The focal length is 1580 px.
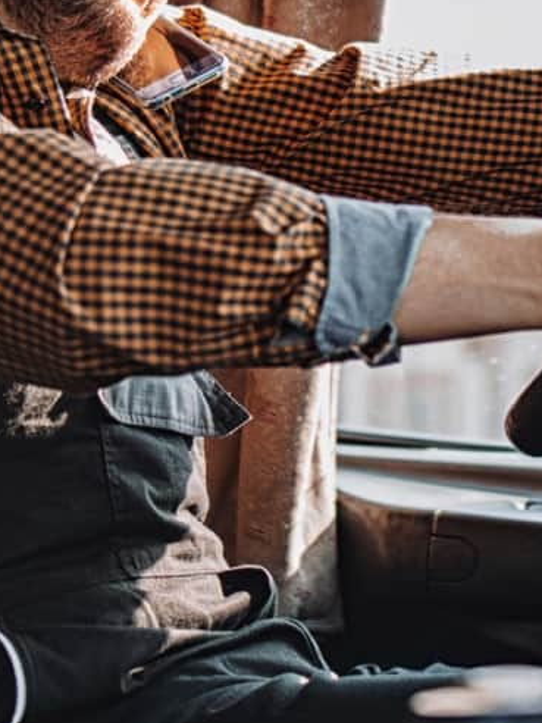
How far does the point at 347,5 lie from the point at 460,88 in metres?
0.70

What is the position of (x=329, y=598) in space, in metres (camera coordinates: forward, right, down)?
(2.16, 0.08, 0.32)

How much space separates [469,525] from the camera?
1.99 meters

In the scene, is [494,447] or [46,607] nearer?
[46,607]

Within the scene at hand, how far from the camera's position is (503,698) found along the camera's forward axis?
0.51 metres

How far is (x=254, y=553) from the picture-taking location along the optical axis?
7.27 feet

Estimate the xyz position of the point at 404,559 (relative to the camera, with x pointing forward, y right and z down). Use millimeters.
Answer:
(2093, 176, 259)

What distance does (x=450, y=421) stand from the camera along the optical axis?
93.6 inches

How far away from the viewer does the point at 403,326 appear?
3.10 ft

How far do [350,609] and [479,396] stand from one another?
1.25 feet

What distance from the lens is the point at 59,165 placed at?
0.98m

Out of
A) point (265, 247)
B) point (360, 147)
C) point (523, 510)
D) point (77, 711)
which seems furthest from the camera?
point (523, 510)

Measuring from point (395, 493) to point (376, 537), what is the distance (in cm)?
10

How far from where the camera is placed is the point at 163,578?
133 centimetres

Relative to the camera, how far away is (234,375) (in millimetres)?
2305

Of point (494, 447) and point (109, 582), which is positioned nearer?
point (109, 582)

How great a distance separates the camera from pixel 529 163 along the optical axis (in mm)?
1591

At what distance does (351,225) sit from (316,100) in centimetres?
79

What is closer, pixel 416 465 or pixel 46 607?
pixel 46 607

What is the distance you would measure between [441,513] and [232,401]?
0.64 metres

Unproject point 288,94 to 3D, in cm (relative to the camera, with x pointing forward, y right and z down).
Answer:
(170, 2, -29)

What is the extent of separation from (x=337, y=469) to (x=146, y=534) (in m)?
1.10

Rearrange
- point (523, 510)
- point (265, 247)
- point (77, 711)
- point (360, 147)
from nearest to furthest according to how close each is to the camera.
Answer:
point (265, 247)
point (77, 711)
point (360, 147)
point (523, 510)
